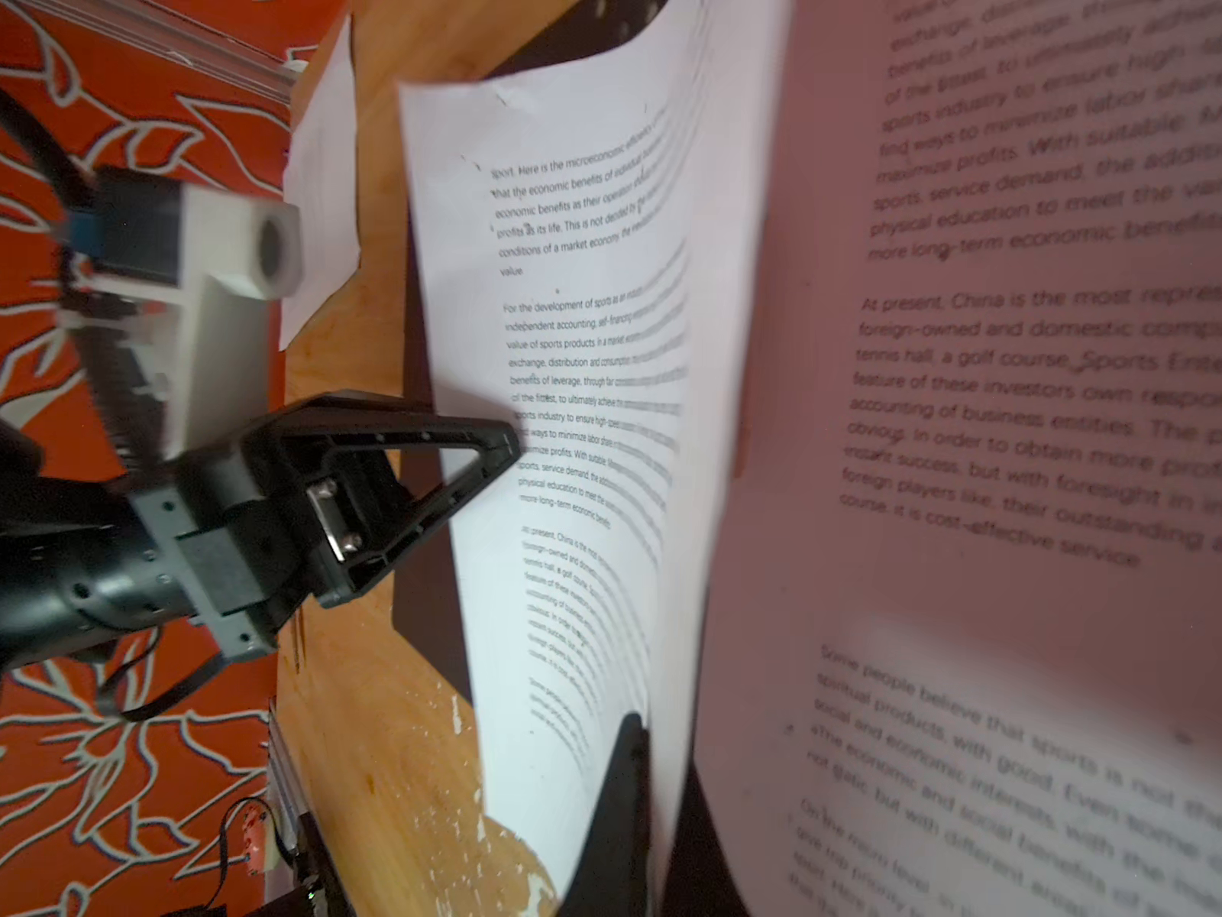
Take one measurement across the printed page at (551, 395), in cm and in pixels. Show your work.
Physical size ≈ 31.9 cm
Edge pixels: (500, 822), (593, 58)
Size in pixels = √((593 − 500)² + (822 − 58)²) = 770 px
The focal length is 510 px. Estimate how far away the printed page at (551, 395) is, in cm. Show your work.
Distance from the camera = focal length × physical size ÷ size in pixels = 510 × 31.9 ÷ 770 = 21.1 cm
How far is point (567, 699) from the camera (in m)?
0.208
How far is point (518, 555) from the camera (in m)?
0.229
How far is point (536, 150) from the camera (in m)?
0.211
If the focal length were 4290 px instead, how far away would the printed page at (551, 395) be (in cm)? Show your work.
Distance from the camera = focal length × physical size ÷ size in pixels = 4290 × 31.9 ÷ 770 = 177.7 cm
